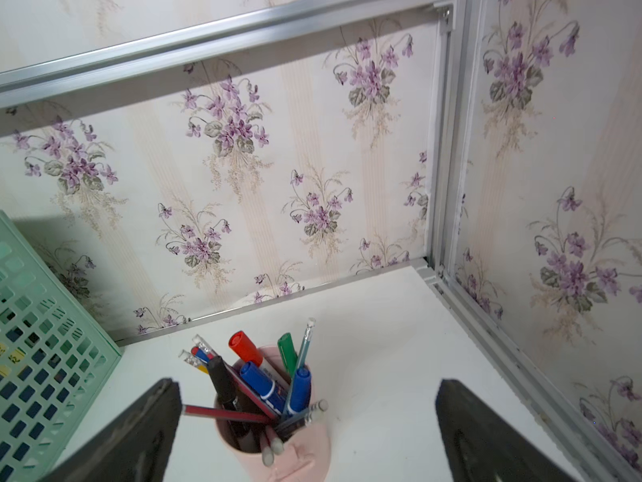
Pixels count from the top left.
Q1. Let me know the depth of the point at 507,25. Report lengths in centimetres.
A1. Maybe 31.9 centimetres.

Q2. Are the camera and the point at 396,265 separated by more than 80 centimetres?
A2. No

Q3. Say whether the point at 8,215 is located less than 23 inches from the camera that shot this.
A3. Yes

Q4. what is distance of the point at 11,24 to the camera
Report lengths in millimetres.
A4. The point at 11,24 sits about 269 millimetres away.

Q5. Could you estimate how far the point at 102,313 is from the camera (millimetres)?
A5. I'd say 455 millimetres.

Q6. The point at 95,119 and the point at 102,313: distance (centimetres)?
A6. 31.2 centimetres

